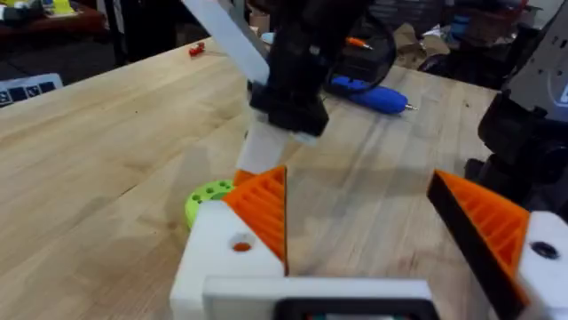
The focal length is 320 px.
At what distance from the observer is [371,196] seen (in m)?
0.443

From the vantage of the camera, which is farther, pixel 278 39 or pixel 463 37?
pixel 463 37

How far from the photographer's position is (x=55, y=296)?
28.9 centimetres

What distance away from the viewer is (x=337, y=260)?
351 millimetres

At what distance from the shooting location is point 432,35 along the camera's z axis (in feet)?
5.142

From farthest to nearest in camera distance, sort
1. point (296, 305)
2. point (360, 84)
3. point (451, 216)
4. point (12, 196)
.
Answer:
point (360, 84) > point (12, 196) > point (451, 216) > point (296, 305)

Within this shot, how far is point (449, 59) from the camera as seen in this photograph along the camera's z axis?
1.653m

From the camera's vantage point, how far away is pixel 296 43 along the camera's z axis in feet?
0.791

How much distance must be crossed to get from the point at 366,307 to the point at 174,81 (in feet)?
2.199

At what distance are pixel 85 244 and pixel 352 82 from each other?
0.542 meters

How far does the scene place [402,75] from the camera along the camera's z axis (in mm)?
846

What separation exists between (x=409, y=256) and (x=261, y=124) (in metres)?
0.235

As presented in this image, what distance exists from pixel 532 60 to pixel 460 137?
30.7 centimetres

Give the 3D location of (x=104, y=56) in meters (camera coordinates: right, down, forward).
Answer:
(-1.608, -0.969, 2.934)

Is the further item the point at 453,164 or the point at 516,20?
the point at 516,20

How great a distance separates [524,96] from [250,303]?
0.363 meters

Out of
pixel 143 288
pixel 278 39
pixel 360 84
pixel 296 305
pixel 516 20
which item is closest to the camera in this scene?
pixel 296 305

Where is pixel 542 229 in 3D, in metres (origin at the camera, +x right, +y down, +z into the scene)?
(0.097, 0.025, 0.120)

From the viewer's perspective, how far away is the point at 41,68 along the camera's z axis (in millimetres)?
2626

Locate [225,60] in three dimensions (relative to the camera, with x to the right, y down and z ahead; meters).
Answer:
(-0.137, -0.254, 0.796)

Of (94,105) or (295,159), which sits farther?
(94,105)

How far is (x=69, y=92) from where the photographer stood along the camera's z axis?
58.9 cm

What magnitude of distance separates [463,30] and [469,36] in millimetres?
43
